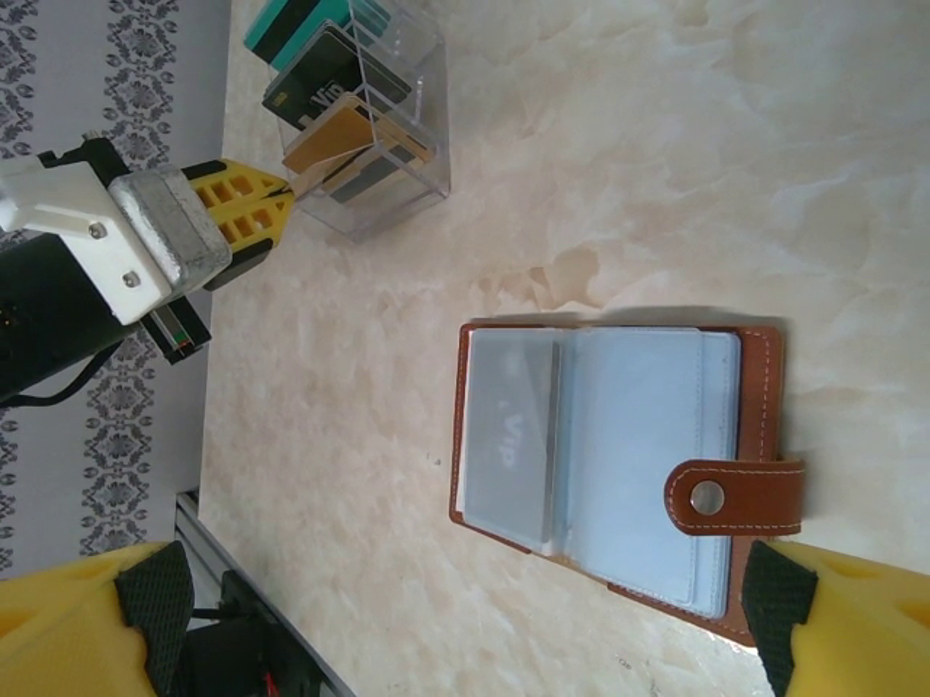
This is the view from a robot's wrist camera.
the sleeved card seen at (x=502, y=427) left/right of gripper: Right.
end effector tip to the card holder seen at (x=756, y=394) distance: 13.0cm.
